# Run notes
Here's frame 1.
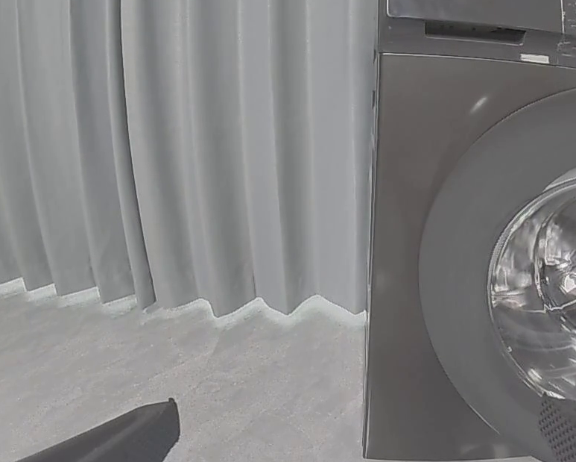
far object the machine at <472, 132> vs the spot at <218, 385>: the spot at <218, 385>
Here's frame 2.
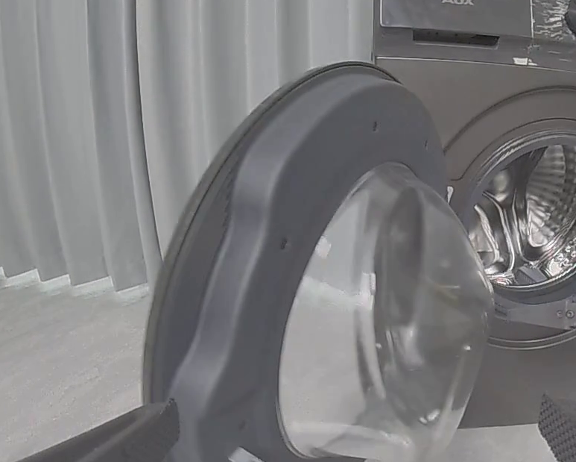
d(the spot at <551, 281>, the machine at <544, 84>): 38 cm
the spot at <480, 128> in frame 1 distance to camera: 42 cm
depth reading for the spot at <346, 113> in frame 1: 94 cm
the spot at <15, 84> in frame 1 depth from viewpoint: 104 cm
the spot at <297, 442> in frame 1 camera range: 75 cm
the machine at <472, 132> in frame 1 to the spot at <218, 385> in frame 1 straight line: 81 cm
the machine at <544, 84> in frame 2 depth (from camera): 45 cm
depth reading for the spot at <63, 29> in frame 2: 104 cm
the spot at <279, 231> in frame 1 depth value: 107 cm
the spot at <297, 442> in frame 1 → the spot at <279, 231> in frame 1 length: 54 cm
